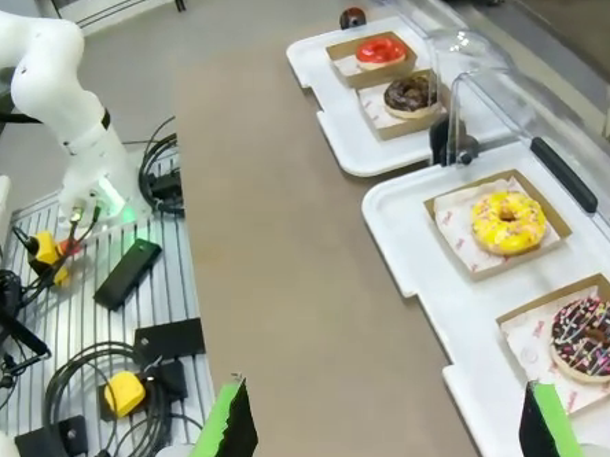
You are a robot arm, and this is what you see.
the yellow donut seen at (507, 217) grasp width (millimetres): 90
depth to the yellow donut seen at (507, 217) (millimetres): 613
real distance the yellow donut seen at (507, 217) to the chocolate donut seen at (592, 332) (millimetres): 192
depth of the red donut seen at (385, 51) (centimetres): 87.1
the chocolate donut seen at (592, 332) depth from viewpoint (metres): 0.485
